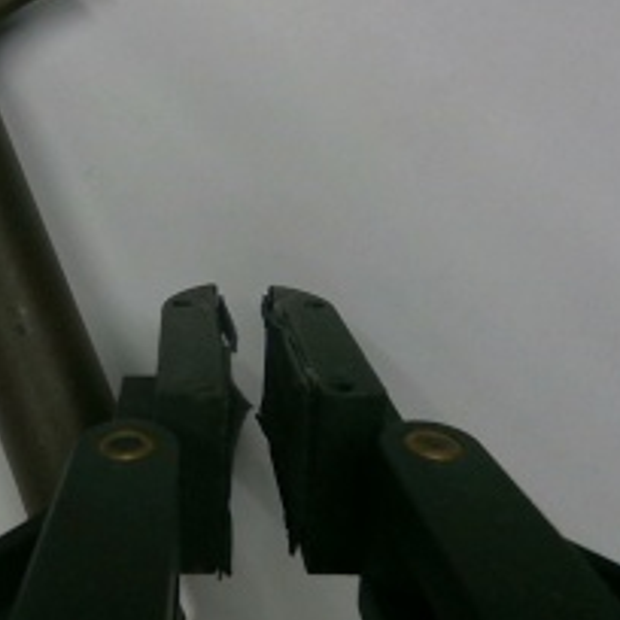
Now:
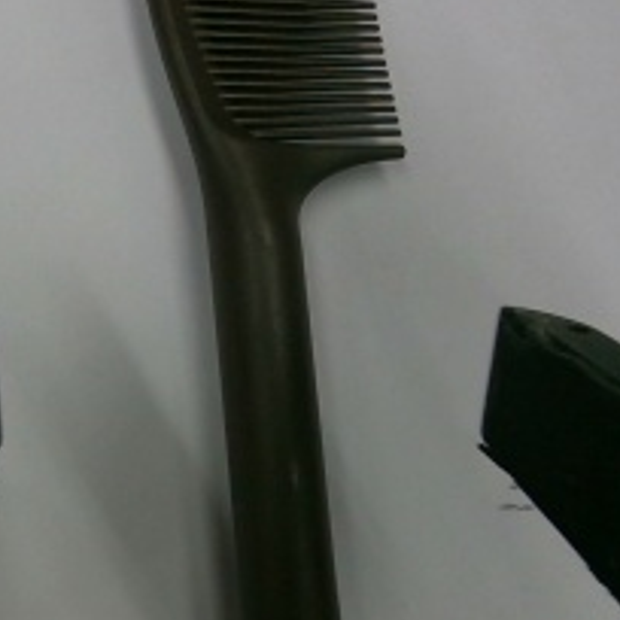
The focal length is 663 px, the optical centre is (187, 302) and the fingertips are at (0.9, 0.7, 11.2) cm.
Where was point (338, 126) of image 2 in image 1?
out of view
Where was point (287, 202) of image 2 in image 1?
out of view
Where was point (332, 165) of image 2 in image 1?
[9, 0]
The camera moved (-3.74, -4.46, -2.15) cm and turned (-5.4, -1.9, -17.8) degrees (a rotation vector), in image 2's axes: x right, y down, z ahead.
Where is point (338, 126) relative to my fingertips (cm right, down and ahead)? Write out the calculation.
Same point in image 1: out of view, so can't triangulate
Estimated depth ≈ 13.8 cm
Right of the camera = (x − centre x) × depth ÷ focal length = (338 − 187) × 13.8 ÷ 663 = 3.1 cm
Down from the camera = (y − centre y) × depth ÷ focal length = (126 − 302) × 13.8 ÷ 663 = -3.7 cm
From the fingertips = (right, down, depth) − fingertips = (3.1, -3.7, 13.8) − (0.9, 0.7, 11.2) = (2.2, -4.4, 2.6) cm
Between the fingers? no
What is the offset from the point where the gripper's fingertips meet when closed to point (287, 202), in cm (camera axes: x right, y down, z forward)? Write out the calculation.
Same point in image 1: out of view, so can't triangulate
Estimated depth ≈ 13.1 cm
Right of the camera = (x − centre x) × depth ÷ focal length = (287 − 187) × 13.1 ÷ 663 = 2.0 cm
Down from the camera = (y − centre y) × depth ÷ focal length = (202 − 302) × 13.1 ÷ 663 = -2.0 cm
From the fingertips = (right, down, depth) − fingertips = (2.0, -2.0, 13.1) − (0.9, 0.7, 11.2) = (1.1, -2.7, 1.9) cm
Between the fingers? no
